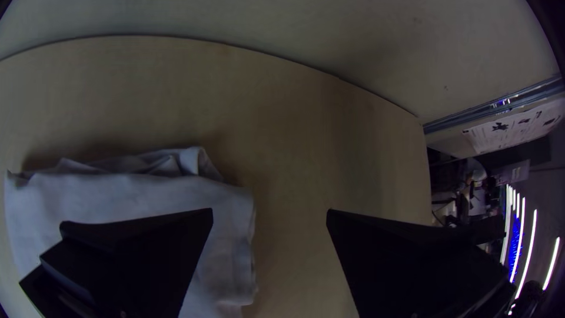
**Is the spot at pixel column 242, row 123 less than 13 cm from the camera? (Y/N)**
N.

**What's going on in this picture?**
A pale, crumpled piece of fabric lies on a plain tan surface beneath two dark gripper fingers, with bright strip lights visible off to the right.

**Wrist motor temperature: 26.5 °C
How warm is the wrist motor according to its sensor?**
The wrist motor is at 26.5 °C.

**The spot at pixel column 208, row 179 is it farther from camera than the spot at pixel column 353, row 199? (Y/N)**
N.

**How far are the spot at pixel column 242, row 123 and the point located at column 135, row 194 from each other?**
15.8 cm.

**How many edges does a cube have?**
A cube has 12 edges.

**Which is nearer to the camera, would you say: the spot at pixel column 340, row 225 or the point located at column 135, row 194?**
The spot at pixel column 340, row 225.

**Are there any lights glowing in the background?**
Yes, bright strip lights are glowing on the right side.

